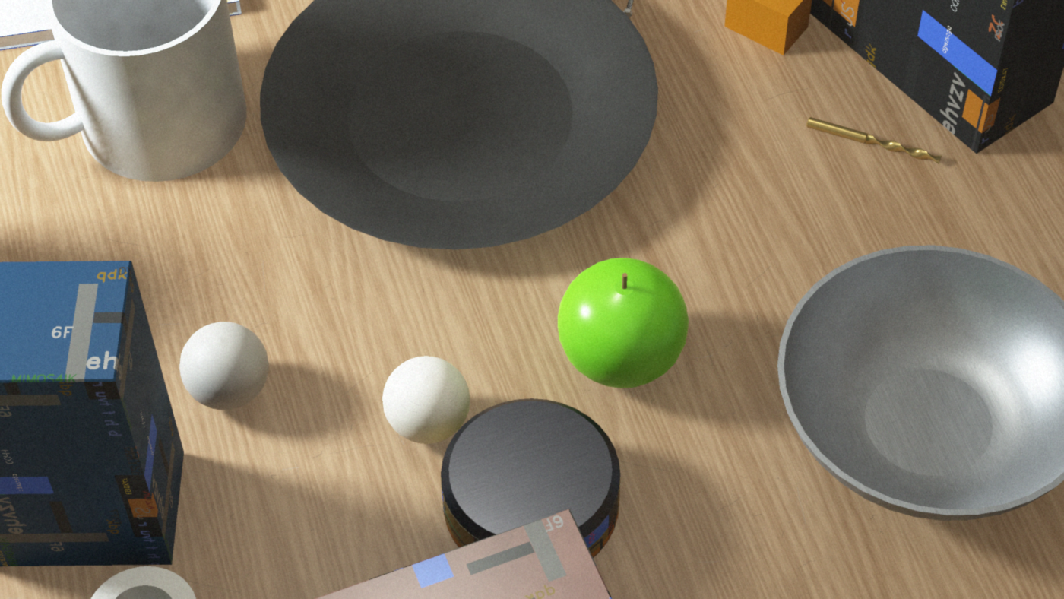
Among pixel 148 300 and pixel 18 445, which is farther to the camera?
pixel 148 300

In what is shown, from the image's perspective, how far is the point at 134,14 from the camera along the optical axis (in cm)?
115.9

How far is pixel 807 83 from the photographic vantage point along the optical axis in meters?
1.178

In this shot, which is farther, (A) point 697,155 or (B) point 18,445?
(A) point 697,155

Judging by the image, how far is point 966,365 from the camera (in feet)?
3.471

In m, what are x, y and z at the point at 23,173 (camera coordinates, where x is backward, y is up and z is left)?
(-1.146, 0.069, 0.277)

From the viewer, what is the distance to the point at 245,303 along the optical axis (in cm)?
109.2

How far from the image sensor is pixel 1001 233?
3.652 ft

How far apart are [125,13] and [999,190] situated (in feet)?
1.595

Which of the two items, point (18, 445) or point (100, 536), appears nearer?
point (18, 445)

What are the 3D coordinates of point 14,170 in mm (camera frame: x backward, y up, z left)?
(-1147, 70, 283)

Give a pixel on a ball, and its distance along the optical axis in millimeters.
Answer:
(224, 366), 1021 millimeters

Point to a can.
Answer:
(530, 472)

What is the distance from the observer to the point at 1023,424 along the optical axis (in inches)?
40.70

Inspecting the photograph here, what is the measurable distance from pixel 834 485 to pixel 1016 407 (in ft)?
0.333

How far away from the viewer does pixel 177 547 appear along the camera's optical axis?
1007mm

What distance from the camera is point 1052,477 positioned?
3.234 ft

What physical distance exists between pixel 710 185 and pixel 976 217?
0.143 meters

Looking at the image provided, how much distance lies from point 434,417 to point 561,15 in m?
0.291
